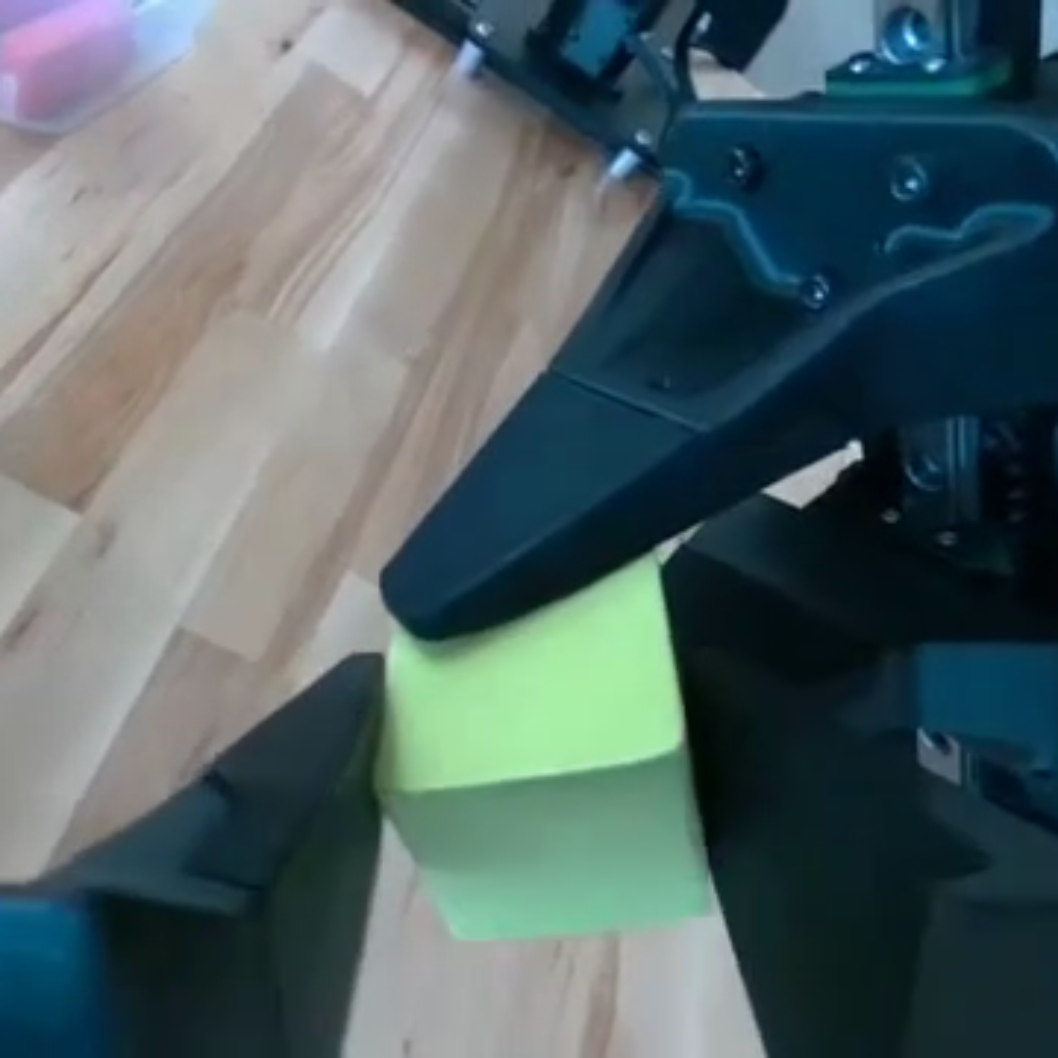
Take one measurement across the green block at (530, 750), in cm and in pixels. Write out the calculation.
Physical size ≈ 3.2 cm
Endpoints: (509, 627), (561, 931)
Size in pixels = sqrt((561 - 509)^2 + (931 - 627)^2) = 308 px
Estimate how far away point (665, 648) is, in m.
0.09
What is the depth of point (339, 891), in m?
0.08
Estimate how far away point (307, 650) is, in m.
0.32
